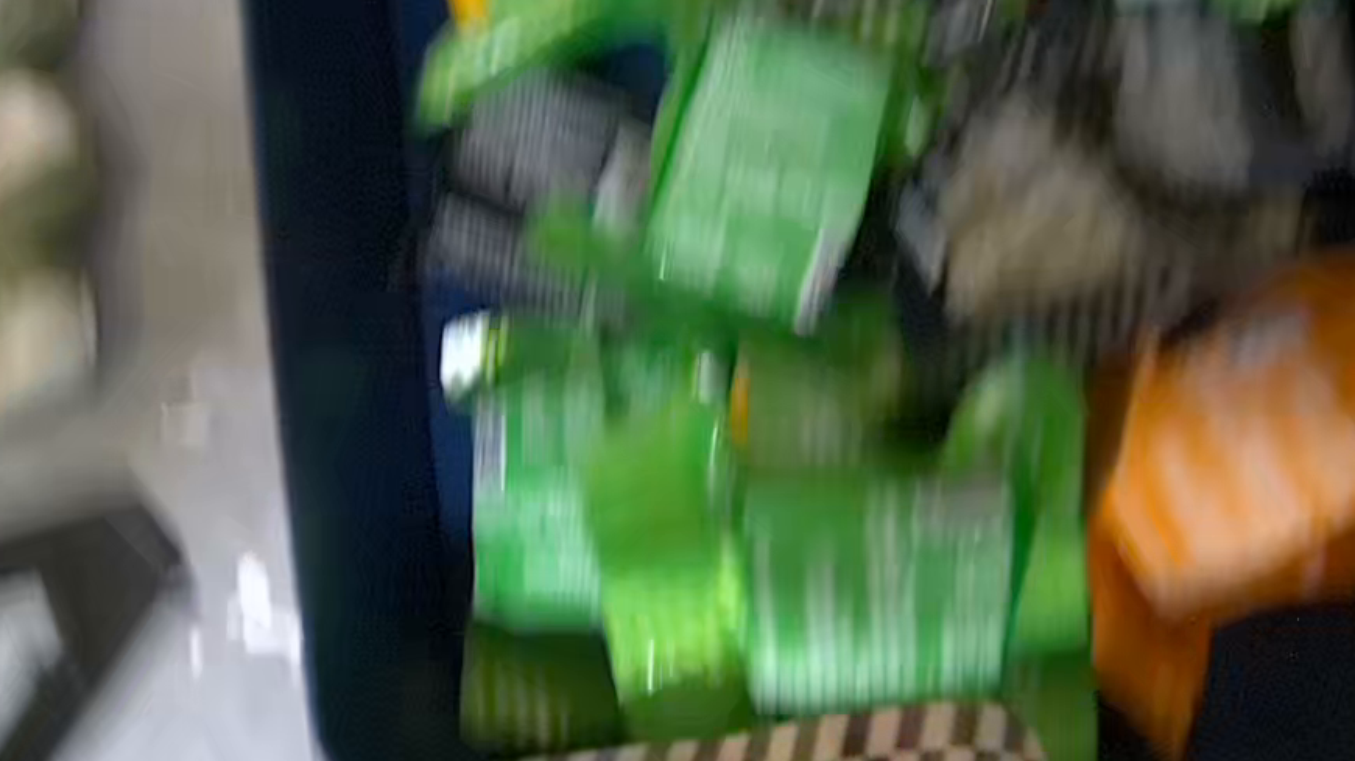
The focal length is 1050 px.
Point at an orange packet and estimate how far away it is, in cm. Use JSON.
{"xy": [1291, 480], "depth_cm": 16.8}
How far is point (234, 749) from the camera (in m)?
0.245
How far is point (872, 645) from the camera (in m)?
0.171
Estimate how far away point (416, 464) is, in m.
0.221
